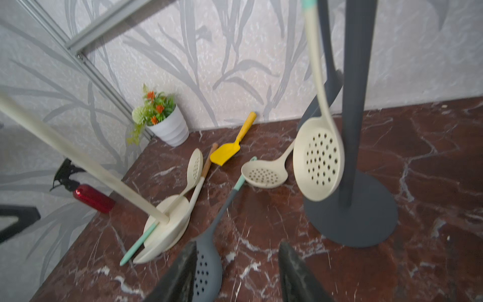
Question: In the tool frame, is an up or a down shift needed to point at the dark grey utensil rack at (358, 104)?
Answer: To aim directly at the dark grey utensil rack at (358, 104), the end effector must shift, in its own frame, up.

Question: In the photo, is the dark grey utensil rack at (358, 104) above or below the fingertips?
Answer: In the photo, the dark grey utensil rack at (358, 104) is above the fingertips.

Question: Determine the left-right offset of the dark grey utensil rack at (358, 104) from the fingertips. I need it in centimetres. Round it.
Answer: Measured left/right from the fingertips, the dark grey utensil rack at (358, 104) sits 12 centimetres right.

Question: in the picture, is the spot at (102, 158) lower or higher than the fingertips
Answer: In the picture, the spot at (102, 158) appears higher than the fingertips.

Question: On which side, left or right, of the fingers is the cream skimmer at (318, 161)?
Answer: Horizontally, the cream skimmer at (318, 161) is offset from the gripper to the right.

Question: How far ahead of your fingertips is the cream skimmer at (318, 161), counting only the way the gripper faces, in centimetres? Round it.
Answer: Projected onto the approach axis, the distance from the fingertips to the cream skimmer at (318, 161) comes to 9 centimetres.

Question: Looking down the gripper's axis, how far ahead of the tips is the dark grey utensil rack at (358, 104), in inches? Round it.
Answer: Only counting the approach direction, the dark grey utensil rack at (358, 104) is forward of the fingertip plane by 4 inches.

